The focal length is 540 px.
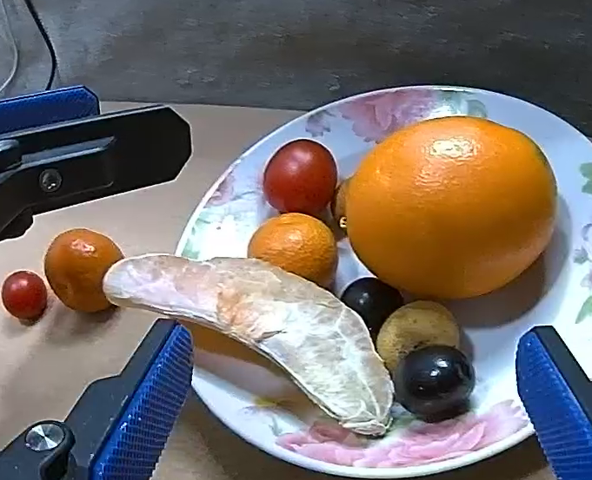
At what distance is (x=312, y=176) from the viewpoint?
22.1 cm

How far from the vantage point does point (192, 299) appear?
7.01 inches

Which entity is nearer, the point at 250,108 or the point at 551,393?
the point at 551,393

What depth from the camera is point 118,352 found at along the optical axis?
0.764 ft

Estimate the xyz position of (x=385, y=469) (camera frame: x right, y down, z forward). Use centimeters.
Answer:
(2.4, 6.5, 14.1)

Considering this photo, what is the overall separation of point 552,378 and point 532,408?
0.042ft

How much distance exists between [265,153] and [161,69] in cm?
13.5

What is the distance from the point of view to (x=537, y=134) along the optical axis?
0.684ft

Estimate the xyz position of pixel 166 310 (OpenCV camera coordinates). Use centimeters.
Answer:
(-4.4, 2.4, 17.7)

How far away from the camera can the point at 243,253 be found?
0.23 metres

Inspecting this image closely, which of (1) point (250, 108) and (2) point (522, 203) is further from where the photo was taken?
(1) point (250, 108)

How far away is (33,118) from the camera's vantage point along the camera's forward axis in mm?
176

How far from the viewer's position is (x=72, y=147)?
11.4 cm

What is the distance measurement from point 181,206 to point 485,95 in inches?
6.54

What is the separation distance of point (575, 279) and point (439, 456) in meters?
0.08

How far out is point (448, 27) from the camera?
22.8 cm

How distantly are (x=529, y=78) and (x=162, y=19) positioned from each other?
0.701 feet

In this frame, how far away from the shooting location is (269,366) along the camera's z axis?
19.2cm

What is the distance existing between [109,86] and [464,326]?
1.014 ft

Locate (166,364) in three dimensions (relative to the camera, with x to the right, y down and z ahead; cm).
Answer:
(-2.7, 2.6, 10.7)

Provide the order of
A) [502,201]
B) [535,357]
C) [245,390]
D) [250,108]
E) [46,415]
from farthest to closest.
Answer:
[250,108], [46,415], [245,390], [502,201], [535,357]

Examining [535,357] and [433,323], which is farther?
[433,323]

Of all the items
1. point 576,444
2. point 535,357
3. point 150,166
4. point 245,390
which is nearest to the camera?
point 576,444
